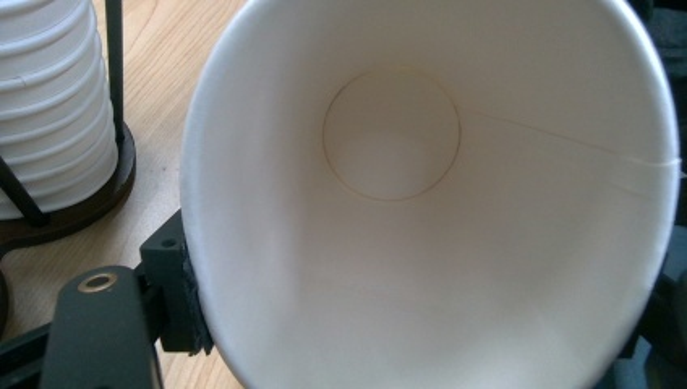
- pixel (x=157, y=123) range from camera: 25 centimeters.
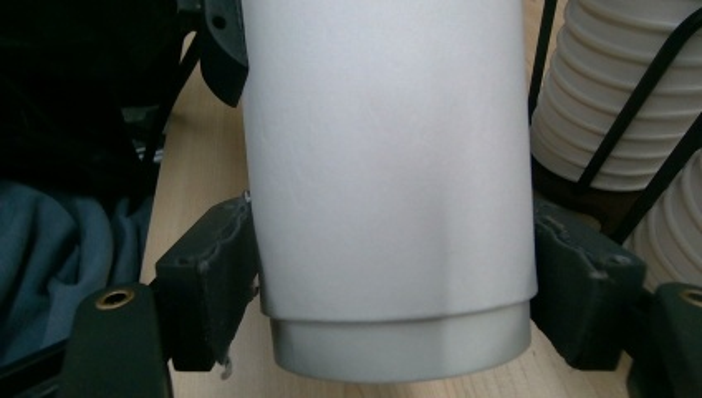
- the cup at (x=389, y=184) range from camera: 7 centimeters.
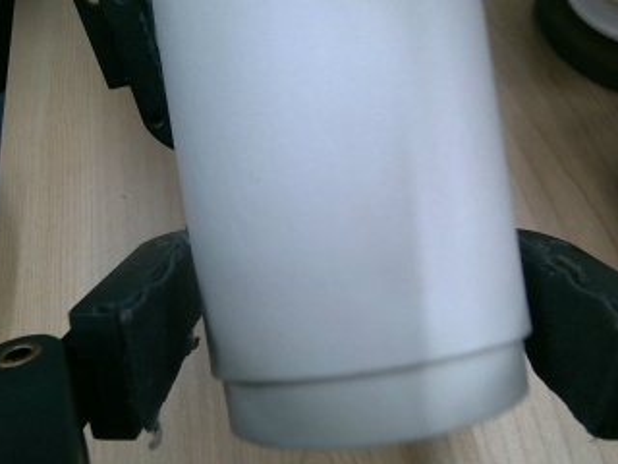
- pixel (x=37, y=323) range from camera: 17 centimeters.
